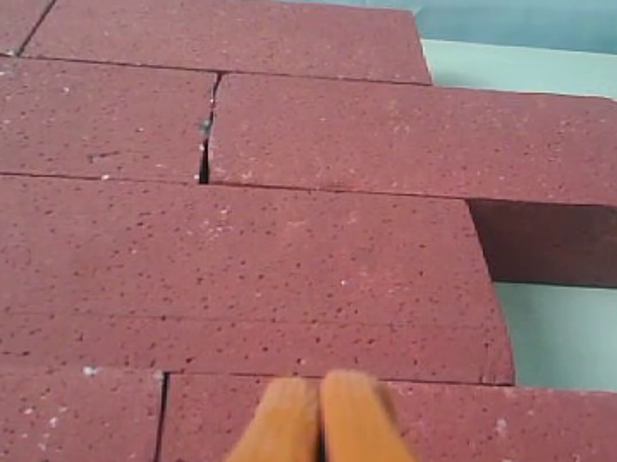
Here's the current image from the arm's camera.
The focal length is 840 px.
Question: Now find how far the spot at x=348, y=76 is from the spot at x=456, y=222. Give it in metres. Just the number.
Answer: 0.149

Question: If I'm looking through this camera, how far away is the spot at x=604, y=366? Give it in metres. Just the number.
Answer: 0.383

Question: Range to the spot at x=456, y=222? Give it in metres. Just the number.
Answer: 0.382

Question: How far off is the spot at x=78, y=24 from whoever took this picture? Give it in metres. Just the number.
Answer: 0.524

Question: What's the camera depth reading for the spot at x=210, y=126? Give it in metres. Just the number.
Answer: 0.435

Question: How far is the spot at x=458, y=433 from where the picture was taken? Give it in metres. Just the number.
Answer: 0.282

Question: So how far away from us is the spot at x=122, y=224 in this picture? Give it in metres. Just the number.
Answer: 0.362

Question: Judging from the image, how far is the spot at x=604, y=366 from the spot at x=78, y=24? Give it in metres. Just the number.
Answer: 0.362

